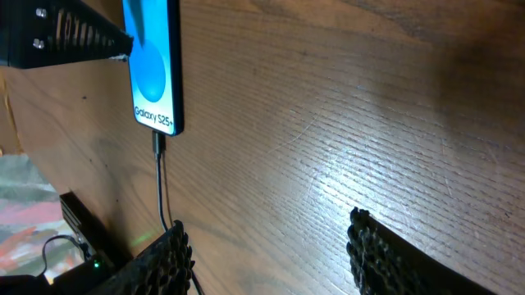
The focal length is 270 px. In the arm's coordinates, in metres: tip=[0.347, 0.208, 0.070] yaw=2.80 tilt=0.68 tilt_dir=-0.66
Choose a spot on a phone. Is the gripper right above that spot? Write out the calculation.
Phone: pixel (152, 15)
Where the gripper would land: (344, 179)
Gap right in the picture ≈ -0.164 m
Gap up in the picture ≈ 0.111 m
Picture right, in the arm's axes = (cos(yaw), sin(yaw)) = (cos(2.80), sin(2.80)) = (-0.942, 0.335)
Picture up, in the arm's axes = (-sin(yaw), cos(yaw)) = (-0.335, -0.942)
Move = gap right · picture right + gap up · picture up = -0.164 · (-0.942, 0.335) + 0.111 · (-0.335, -0.942) = (0.117, -0.160) m
Goal = tip + move = (0.347, 0.208) + (0.117, -0.160) = (0.464, 0.048) m
Length of the move = √(0.117² + (-0.160)²) = 0.198 m
Lined up (within 0.02 m)? 0.198 ≥ 0.02, so no
